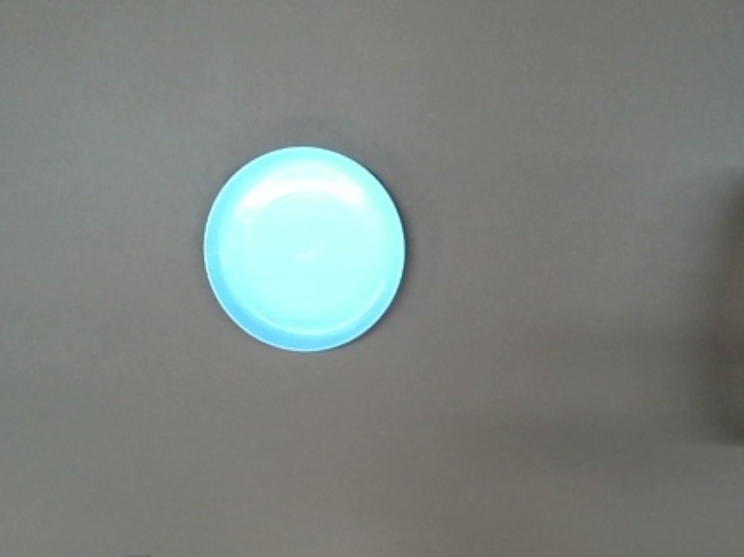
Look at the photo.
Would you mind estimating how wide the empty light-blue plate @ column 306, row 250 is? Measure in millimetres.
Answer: 187
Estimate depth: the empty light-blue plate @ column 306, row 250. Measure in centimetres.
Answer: 62.7
